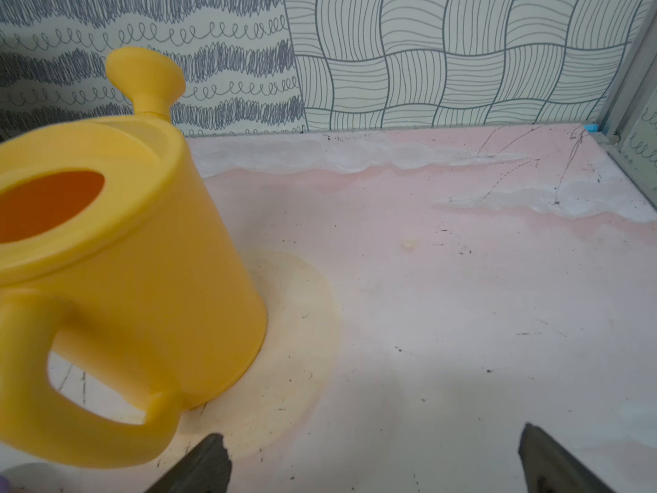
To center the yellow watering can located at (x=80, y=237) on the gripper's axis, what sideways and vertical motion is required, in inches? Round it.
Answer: The sideways and vertical offset from the gripper's axis to the yellow watering can located at (x=80, y=237) is 4in left and 2in up.
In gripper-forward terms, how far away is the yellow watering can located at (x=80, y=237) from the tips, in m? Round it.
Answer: The yellow watering can located at (x=80, y=237) lies ahead of the gripper tips, along the gripper axis, by 0.03m.
